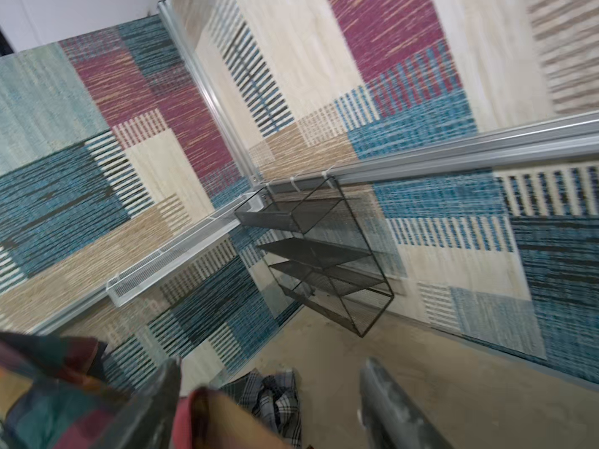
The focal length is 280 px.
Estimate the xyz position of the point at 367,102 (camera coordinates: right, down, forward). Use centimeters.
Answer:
(11.2, -19.3, 48.6)

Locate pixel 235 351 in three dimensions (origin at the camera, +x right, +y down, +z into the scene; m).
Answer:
(-0.207, 0.376, 0.900)

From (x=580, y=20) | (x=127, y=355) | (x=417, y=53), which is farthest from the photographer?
(x=127, y=355)

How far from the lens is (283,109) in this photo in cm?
64.4

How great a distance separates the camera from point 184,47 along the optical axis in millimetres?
776

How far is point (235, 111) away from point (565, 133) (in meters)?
0.70

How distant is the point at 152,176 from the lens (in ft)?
2.47

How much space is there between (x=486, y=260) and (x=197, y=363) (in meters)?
0.77

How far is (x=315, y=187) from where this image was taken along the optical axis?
629mm

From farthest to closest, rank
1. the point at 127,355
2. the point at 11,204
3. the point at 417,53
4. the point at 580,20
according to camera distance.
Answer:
1. the point at 127,355
2. the point at 11,204
3. the point at 417,53
4. the point at 580,20

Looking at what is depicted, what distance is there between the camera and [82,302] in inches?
25.50

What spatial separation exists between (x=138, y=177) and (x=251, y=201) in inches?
12.42

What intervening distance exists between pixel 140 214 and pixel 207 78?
0.42m

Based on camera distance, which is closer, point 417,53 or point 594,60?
point 594,60

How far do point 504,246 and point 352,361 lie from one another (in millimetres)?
384

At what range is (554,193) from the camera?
38.7 centimetres

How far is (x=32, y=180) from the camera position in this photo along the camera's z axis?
60.2 centimetres

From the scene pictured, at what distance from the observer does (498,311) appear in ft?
1.77

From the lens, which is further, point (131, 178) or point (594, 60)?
point (131, 178)

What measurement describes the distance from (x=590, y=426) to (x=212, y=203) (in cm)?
83.6

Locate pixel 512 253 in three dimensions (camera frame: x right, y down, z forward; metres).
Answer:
(0.320, 0.040, 0.469)

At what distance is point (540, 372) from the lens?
0.50 meters

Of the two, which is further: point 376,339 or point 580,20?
point 376,339
